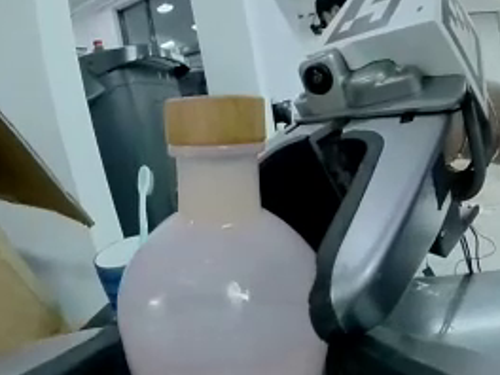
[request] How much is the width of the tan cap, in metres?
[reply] Roughly 0.011 m.
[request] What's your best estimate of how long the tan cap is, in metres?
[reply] Best guess, 0.024 m.
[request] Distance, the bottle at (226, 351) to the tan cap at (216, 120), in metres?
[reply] Approximately 0.054 m.
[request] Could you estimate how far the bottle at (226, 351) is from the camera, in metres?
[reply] About 0.062 m.
